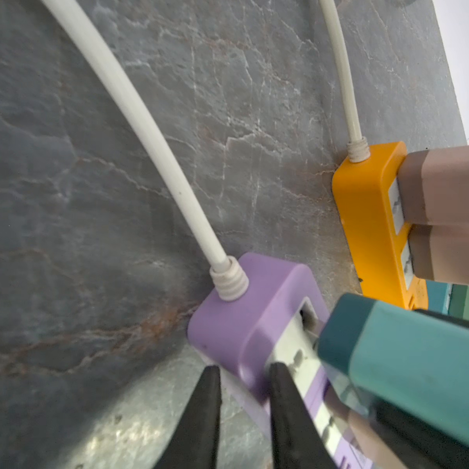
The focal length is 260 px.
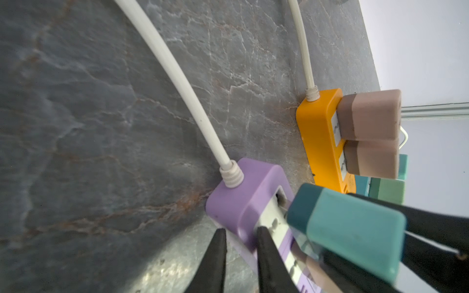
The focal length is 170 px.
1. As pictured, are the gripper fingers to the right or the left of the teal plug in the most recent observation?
left
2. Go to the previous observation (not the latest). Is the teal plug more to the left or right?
right
